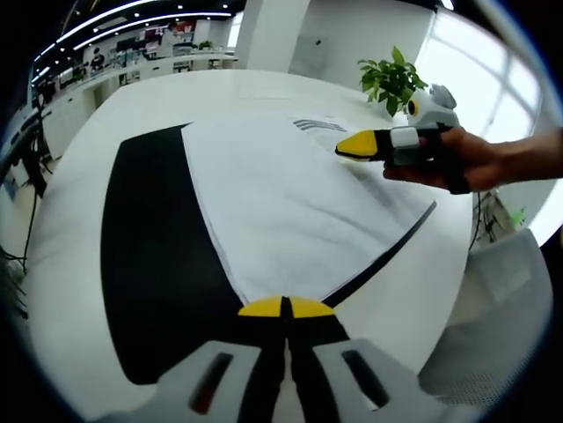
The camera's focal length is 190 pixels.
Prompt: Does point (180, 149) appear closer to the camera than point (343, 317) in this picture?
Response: no

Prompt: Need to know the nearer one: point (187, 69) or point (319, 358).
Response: point (319, 358)

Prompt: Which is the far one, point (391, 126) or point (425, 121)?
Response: point (391, 126)

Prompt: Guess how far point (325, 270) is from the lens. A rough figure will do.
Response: about 141 millimeters

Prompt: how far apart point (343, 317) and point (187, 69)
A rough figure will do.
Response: about 5025 millimeters

